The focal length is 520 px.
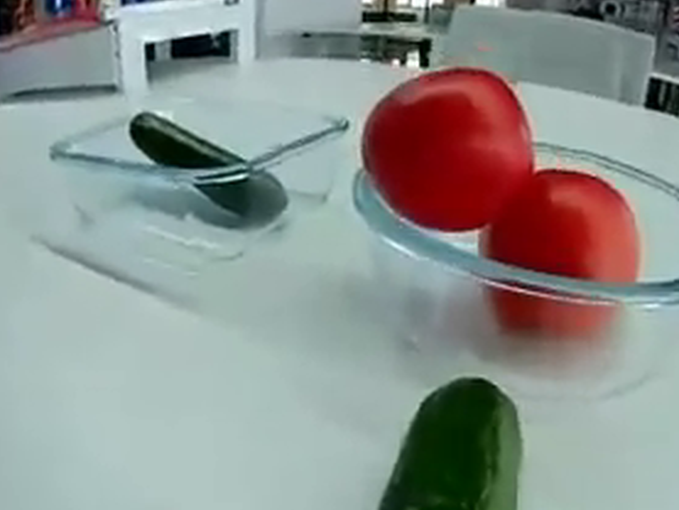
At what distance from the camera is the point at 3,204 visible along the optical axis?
16.11 inches

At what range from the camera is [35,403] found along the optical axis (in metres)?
0.19

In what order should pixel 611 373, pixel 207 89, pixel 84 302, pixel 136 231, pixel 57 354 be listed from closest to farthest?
pixel 611 373, pixel 57 354, pixel 84 302, pixel 136 231, pixel 207 89

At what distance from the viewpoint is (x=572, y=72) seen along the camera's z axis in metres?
0.93

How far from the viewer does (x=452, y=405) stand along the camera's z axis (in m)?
0.13

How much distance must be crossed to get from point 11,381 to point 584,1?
23.881 feet

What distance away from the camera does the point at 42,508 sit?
0.464ft

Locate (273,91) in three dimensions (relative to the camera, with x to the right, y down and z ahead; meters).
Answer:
(-0.109, -0.256, 0.783)

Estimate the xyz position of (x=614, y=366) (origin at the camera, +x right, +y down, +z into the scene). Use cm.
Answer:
(11.5, 4.6, 19.2)

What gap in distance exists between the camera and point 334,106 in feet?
2.17

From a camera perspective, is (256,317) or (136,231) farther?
(136,231)

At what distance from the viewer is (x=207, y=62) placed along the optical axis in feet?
4.00

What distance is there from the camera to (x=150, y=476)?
15.6 cm

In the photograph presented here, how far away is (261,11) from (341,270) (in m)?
2.69

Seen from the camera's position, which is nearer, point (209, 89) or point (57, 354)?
point (57, 354)

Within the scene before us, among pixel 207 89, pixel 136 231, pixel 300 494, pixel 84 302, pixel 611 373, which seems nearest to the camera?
pixel 300 494

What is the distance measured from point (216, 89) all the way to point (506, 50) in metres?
0.60

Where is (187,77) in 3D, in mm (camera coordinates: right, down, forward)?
(-328, -373, 1013)

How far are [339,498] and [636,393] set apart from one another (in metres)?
0.13

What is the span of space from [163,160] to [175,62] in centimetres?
112.4

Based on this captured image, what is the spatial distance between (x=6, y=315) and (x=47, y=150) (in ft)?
1.30

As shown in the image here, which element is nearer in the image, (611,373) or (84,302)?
(611,373)

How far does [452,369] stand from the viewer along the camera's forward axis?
0.660 ft
